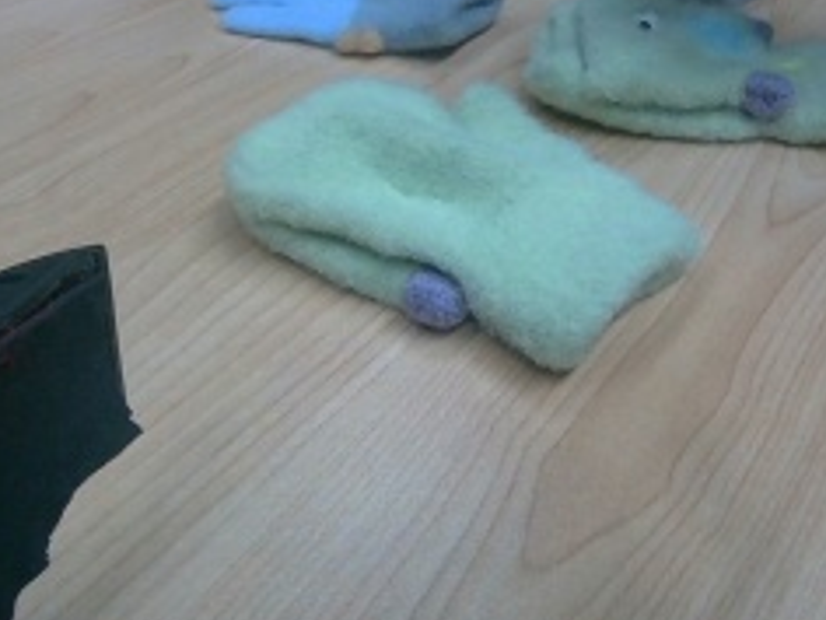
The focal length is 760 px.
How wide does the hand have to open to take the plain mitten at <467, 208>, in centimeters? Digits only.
10.6
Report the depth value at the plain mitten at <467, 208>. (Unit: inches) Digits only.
7.4
